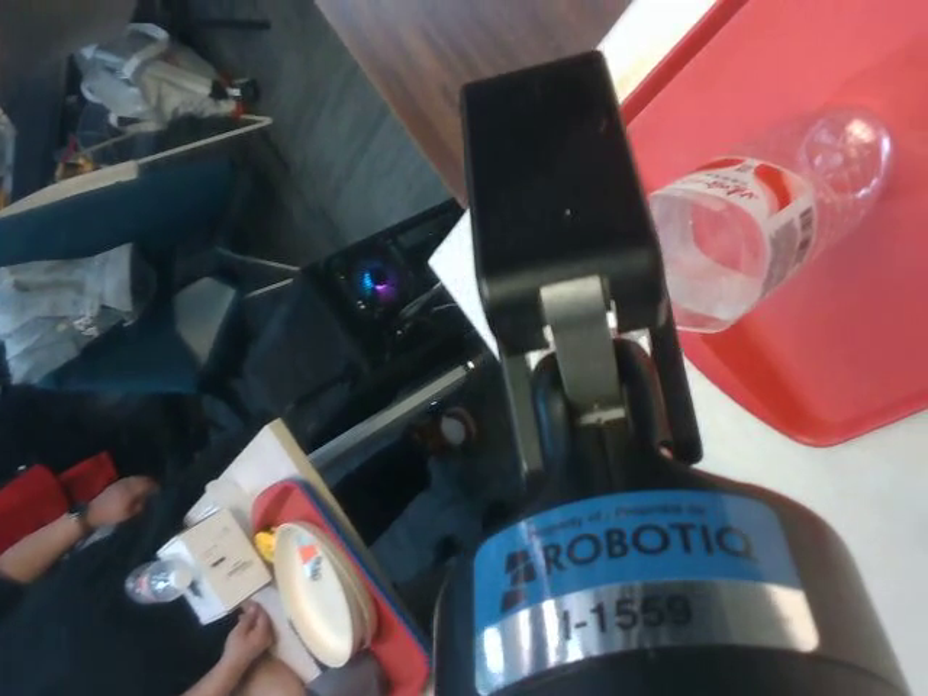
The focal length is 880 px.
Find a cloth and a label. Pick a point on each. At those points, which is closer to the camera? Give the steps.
Cloth: pixel (60, 305), depth ~ 186.9 cm
Label: pixel (764, 189), depth ~ 39.9 cm
Compare the depths: 39.9 < 186.9
Answer: label
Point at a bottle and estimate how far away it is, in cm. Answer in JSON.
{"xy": [160, 580], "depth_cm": 140.2}
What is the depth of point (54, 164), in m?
2.424
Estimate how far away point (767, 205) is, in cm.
39.2
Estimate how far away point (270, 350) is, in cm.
174.6
